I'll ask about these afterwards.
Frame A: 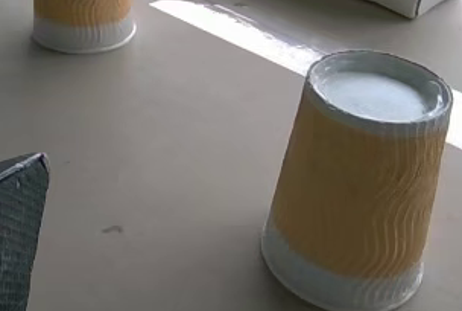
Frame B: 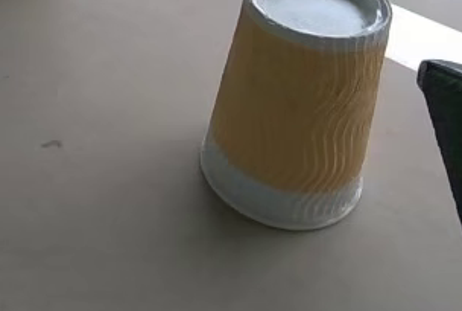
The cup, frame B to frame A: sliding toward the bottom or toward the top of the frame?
toward the bottom

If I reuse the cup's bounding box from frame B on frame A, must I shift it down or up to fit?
down

